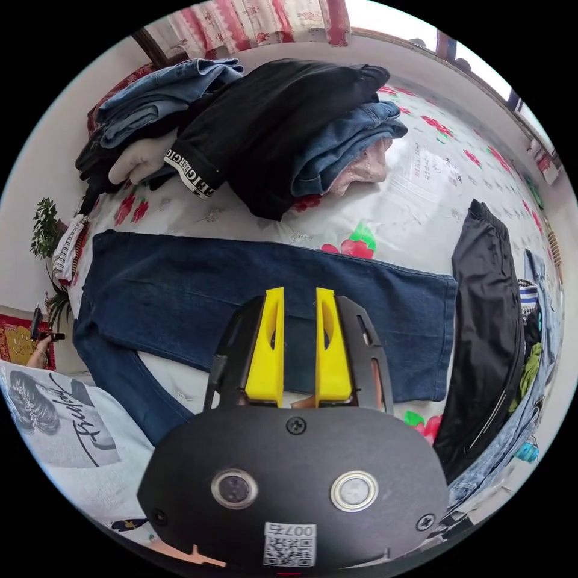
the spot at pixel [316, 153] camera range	6.5 inches
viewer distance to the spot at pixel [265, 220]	10.1 inches
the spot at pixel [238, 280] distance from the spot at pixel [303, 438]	8.3 inches
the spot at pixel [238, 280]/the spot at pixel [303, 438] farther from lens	the spot at pixel [238, 280]
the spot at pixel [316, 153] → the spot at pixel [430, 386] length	14.4 inches
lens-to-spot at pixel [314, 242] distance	9.5 inches
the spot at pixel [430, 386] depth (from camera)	7.2 inches
